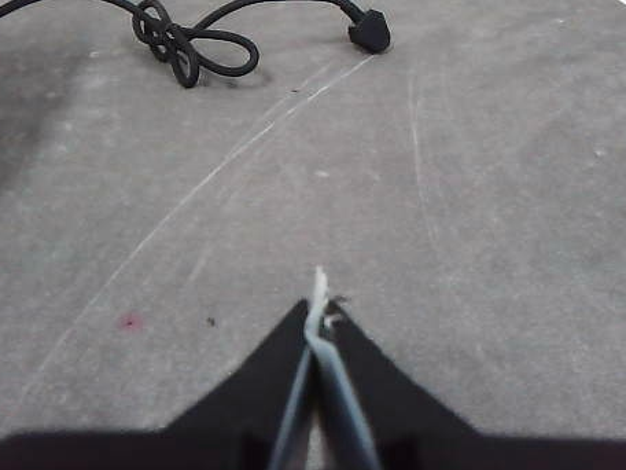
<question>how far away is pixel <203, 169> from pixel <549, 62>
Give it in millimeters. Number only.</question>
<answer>324</answer>
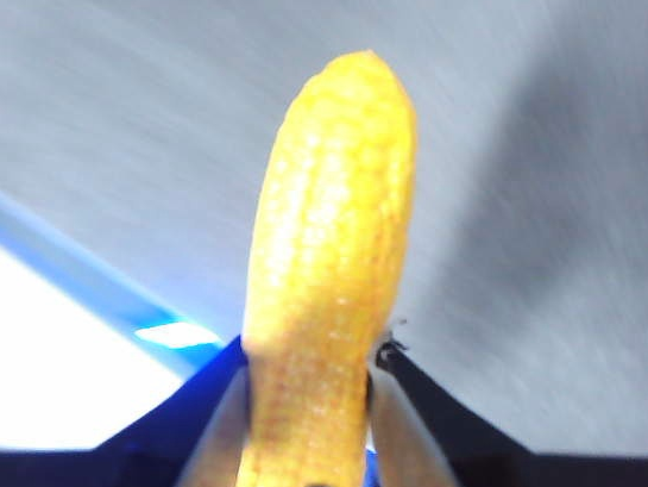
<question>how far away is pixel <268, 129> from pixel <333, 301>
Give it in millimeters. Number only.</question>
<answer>177</answer>
